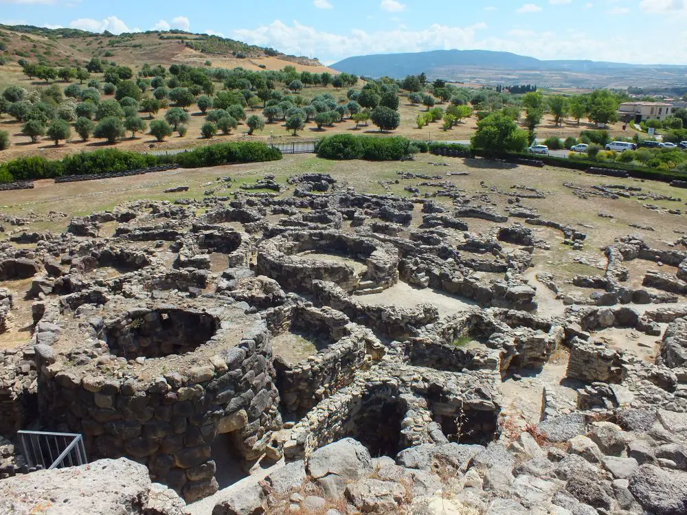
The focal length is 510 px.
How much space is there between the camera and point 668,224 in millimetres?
34594

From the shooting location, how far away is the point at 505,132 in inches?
2194

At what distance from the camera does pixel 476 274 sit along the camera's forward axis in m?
23.5

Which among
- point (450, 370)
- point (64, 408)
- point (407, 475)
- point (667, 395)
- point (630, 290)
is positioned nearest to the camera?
point (407, 475)

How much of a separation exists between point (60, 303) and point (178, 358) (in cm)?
813

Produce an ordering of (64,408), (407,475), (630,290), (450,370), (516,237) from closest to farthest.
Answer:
(407,475) < (64,408) < (450,370) < (630,290) < (516,237)

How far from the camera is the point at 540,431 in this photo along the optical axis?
9953mm

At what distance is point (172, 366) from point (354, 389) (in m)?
4.38

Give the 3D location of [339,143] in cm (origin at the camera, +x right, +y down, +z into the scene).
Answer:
(-49, -1259, 5616)

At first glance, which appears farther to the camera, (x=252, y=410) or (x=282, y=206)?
(x=282, y=206)

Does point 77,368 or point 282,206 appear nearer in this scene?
point 77,368

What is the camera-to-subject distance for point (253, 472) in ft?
36.7

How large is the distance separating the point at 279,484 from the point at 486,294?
45.9 ft

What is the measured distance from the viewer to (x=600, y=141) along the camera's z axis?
7500 centimetres

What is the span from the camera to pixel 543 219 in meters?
34.5

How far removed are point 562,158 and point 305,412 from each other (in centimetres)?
5308

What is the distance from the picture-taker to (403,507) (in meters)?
7.31

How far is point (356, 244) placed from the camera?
25.2 meters

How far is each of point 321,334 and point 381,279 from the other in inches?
241

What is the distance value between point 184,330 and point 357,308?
630 centimetres

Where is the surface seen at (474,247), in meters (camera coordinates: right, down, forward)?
(7.09, -0.54, 27.64)

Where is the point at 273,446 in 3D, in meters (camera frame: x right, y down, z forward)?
(-1.57, 4.26, 11.48)

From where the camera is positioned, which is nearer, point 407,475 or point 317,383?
point 407,475
